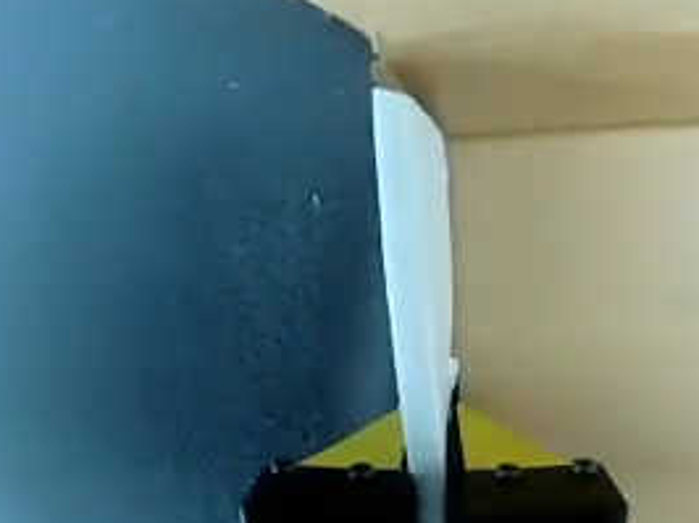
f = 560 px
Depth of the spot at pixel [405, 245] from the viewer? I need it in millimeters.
100 mm
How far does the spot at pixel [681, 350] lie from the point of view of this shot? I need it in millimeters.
98 mm
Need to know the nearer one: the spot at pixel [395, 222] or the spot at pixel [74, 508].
The spot at pixel [395, 222]
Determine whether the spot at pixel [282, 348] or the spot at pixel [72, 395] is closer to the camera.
The spot at pixel [282, 348]
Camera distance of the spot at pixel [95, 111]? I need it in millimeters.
171 mm
